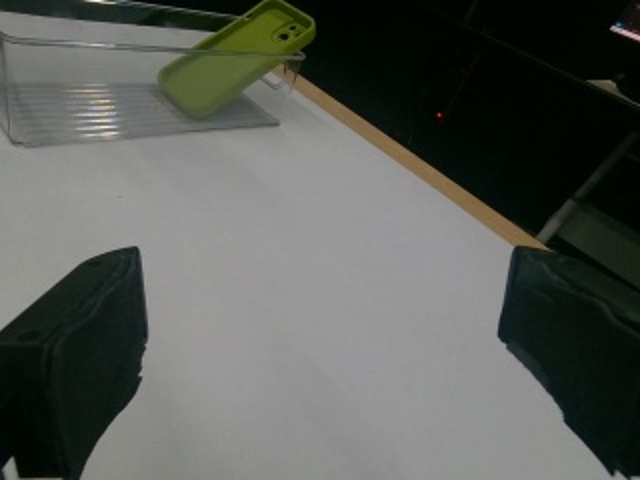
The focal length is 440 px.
(1) What distance separates point (71, 459) from point (89, 81)?
(A) 30 cm
(B) 18 cm
Solution: A
(2) distance from camera to point (501, 237)?
(A) 31 cm
(B) 46 cm
(C) 69 cm
Solution: B
(3) If I drew a straight line from point (501, 237) to point (327, 235), how long would it be?
(A) 11 cm
(B) 22 cm
Solution: B
(4) Where along the depth axis is point (69, 377), counting from the camera?
(A) 4 cm
(B) 2 cm
(C) 1 cm
(D) 6 cm
Solution: D
